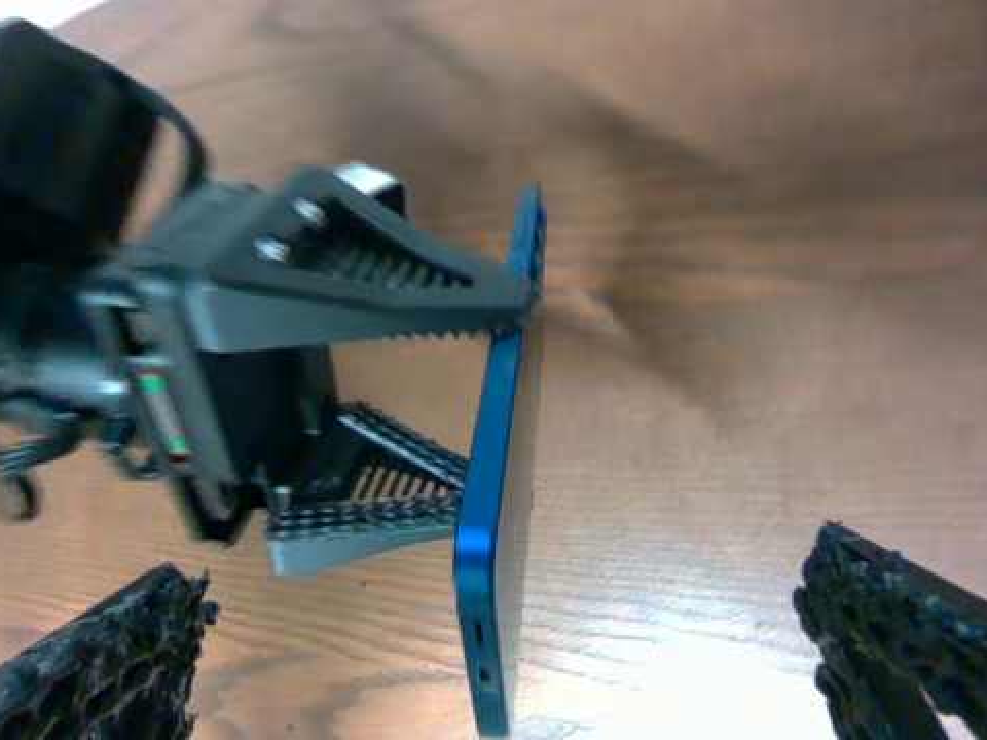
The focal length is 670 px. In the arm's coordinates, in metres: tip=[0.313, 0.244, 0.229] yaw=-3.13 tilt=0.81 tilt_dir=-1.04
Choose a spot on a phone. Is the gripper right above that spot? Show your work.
Phone: at (488, 541)
Spot straight below the gripper: (716, 562)
Gap right in the image ≈ -0.009 m
Gap up in the image ≈ 0.009 m
Image right, in the arm's axes = (cos(yaw), sin(yaw)) = (cos(-3.13), sin(-3.13)) = (-1.000, -0.012)
Image up, in the arm's axes = (-sin(yaw), cos(yaw)) = (0.012, -1.000)
Move = gap right × image right + gap up × image up = -0.009 × (-1.000, -0.012) + 0.009 × (0.012, -1.000) = (0.009, -0.009) m
Target = tip + move = (0.313, 0.244) + (0.009, -0.009) = (0.322, 0.235) m
Length of the move = √(0.009² + (-0.009)²) = 0.013 m
Lined up (within 0.02 m)? 0.013 < 0.02, so yes
